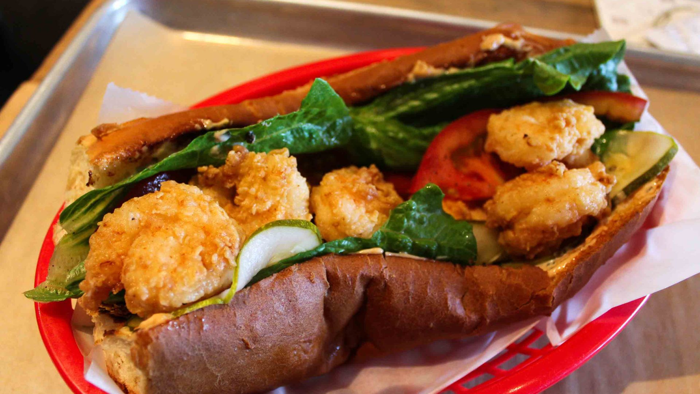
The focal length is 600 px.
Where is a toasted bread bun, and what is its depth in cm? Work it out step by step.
Pixel: (352, 312)
Endpoints: (108, 371), (646, 215)
Span in pixels = √((646 - 108)² + (371 - 215)²) = 560 px
Physical span ≈ 19.1 cm
Depth = focal length · physical span / span in pixels = 600 · 19.1 / 560 = 20.5 cm
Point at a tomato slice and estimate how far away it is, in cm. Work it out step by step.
Pixel: (463, 161)
Endpoints: (413, 192), (498, 111)
Span in pixels = √((498 - 413)² + (192 - 111)²) = 117 px
Physical span ≈ 4.7 cm
Depth = focal length · physical span / span in pixels = 600 · 4.7 / 117 = 24.1 cm
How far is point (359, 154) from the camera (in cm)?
25.0
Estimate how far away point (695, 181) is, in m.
0.241
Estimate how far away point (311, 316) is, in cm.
19.9
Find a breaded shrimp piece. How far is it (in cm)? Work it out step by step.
Pixel: (161, 251)
Endpoints: (80, 285), (235, 224)
Span in pixels = √((235 - 80)² + (285 - 224)²) = 167 px
Physical span ≈ 5.0 cm
Depth = focal length · physical span / span in pixels = 600 · 5.0 / 167 = 18.0 cm
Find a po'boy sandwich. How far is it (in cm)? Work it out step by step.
Pixel: (353, 211)
Endpoints: (30, 294), (667, 137)
Span in pixels = √((667 - 30)² + (294 - 137)²) = 656 px
Physical span ≈ 23.4 cm
Depth = focal length · physical span / span in pixels = 600 · 23.4 / 656 = 21.4 cm
